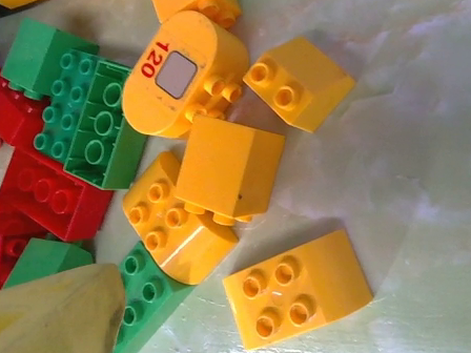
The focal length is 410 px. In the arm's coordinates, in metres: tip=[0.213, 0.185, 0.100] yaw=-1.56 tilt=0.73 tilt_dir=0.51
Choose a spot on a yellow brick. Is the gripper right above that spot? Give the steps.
Yellow brick: pixel (294, 77)
Where the gripper would land: (387, 241)
Offset right in the image ≈ -0.027 m
Offset up in the image ≈ 0.068 m
Image right, in the arm's axes = (cos(yaw), sin(yaw)) = (cos(-1.56), sin(-1.56)) = (0.011, -1.000)
Image up, in the arm's axes = (-sin(yaw), cos(yaw)) = (1.000, 0.011)
Move = offset right × image right + offset up × image up = -0.027 × (0.011, -1.000) + 0.068 × (1.000, 0.011) = (0.068, 0.028) m
Goal = tip + move = (0.213, 0.185) + (0.068, 0.028) = (0.281, 0.213) m
Length of the move = √(0.068² + 0.028²) = 0.074 m
Lined up (within 0.02 m)? 0.074 ≥ 0.02, so no
